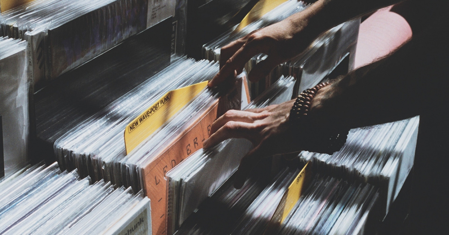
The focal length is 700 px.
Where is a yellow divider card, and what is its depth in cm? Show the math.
Location: (159, 114)
Opposite edges: (125, 141), (207, 81)
Size in pixels = sqrt((207 - 125)^2 + (141 - 81)^2) = 102 px
Real size ≈ 18.7 cm
Distance = focal length * real size / size in pixels = 700 * 18.7 / 102 = 128.3 cm
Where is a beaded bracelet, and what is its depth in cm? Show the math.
Location: (313, 132)
Opposite edges: (298, 95), (331, 154)
Size in pixels = sqrt((331 - 298)^2 + (154 - 95)^2) = 68 px
Real size ≈ 12.5 cm
Distance = focal length * real size / size in pixels = 700 * 12.5 / 68 = 128.7 cm
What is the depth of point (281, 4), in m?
1.79
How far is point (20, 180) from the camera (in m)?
1.23
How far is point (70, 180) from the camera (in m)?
1.25
